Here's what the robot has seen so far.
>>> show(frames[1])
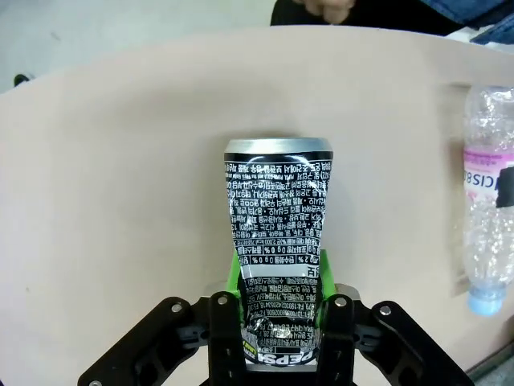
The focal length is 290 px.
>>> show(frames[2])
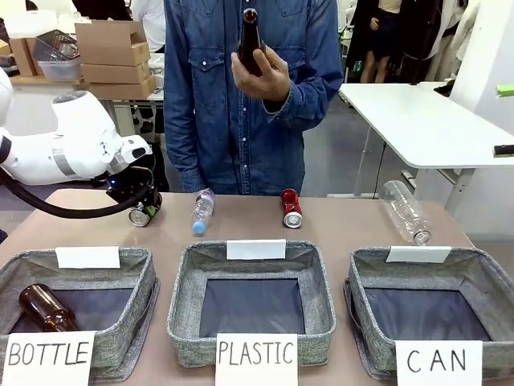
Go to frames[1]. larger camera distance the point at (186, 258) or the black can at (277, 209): the point at (186, 258)
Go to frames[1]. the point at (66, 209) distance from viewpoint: 15.6 cm
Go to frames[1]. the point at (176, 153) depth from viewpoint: 15.6 cm
